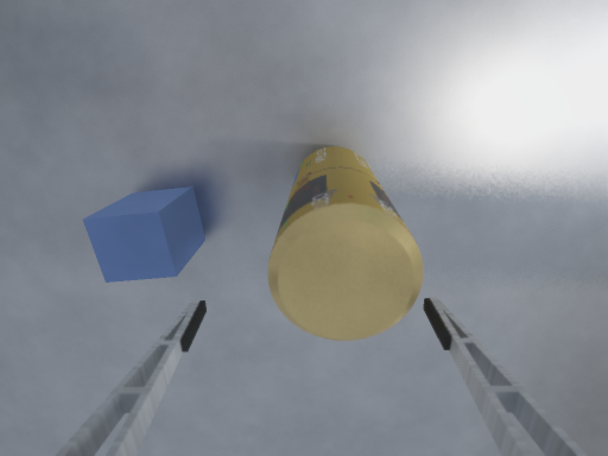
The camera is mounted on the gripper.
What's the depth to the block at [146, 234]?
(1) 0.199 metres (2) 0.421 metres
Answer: 1
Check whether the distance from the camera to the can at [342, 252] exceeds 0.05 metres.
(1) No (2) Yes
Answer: 2
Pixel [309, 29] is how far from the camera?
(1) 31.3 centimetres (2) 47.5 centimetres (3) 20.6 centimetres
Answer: 3
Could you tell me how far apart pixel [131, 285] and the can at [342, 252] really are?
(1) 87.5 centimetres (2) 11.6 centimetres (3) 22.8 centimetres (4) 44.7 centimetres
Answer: 3
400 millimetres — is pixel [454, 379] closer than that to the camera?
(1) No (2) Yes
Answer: 2
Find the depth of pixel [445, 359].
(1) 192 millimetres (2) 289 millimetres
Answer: 2
